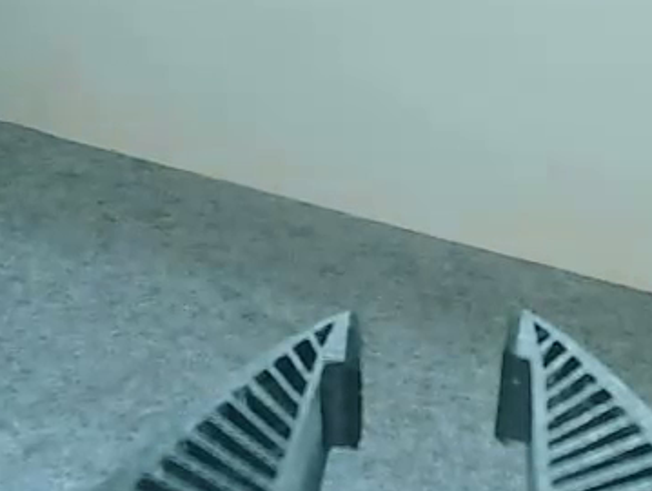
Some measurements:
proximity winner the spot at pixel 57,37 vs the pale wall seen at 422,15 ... the pale wall seen at 422,15
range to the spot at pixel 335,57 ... 19.0 inches
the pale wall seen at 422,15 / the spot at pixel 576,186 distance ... 5.4 inches
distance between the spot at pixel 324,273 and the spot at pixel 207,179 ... 4.8 inches
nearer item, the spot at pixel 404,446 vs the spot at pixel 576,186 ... the spot at pixel 404,446
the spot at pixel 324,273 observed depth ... 18.3 inches
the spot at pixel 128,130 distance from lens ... 21.6 inches
